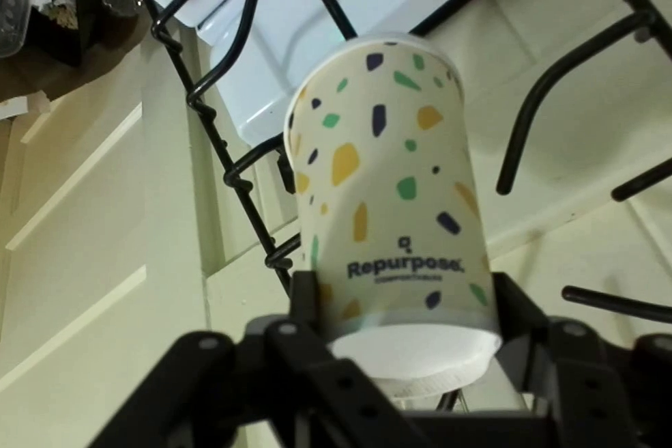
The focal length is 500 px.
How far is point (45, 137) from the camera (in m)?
1.456
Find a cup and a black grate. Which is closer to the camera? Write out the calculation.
Cup: at (393, 246), depth ≈ 14.5 cm
Black grate: at (645, 24), depth ≈ 20.2 cm
Depths: 14.5 < 20.2
Closer to the camera: cup
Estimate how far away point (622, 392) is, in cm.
9.3
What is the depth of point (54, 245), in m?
1.115
